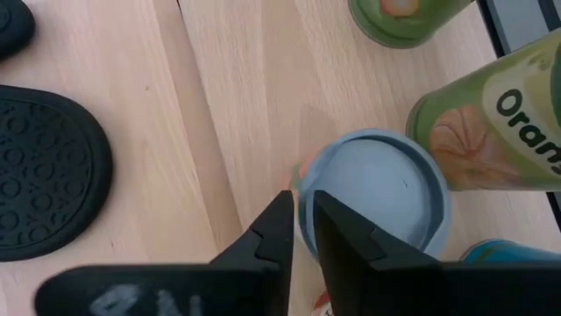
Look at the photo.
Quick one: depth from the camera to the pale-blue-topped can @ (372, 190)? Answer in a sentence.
The camera sees the pale-blue-topped can @ (372, 190) at a depth of 5 inches.
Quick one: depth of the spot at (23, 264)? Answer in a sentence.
The camera sees the spot at (23, 264) at a depth of 7 inches.
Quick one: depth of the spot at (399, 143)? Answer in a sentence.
The camera sees the spot at (399, 143) at a depth of 5 inches.
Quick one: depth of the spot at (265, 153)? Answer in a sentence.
The camera sees the spot at (265, 153) at a depth of 7 inches.
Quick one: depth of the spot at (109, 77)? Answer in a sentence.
The camera sees the spot at (109, 77) at a depth of 8 inches.
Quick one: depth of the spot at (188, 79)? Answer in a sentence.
The camera sees the spot at (188, 79) at a depth of 8 inches.
